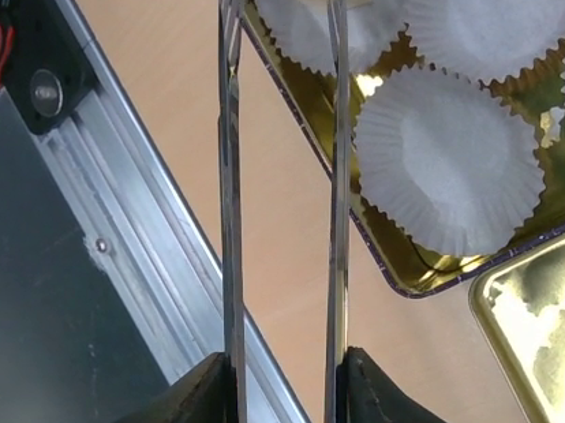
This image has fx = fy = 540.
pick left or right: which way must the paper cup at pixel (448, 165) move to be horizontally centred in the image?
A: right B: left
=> B
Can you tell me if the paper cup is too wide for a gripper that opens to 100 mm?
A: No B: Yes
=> A
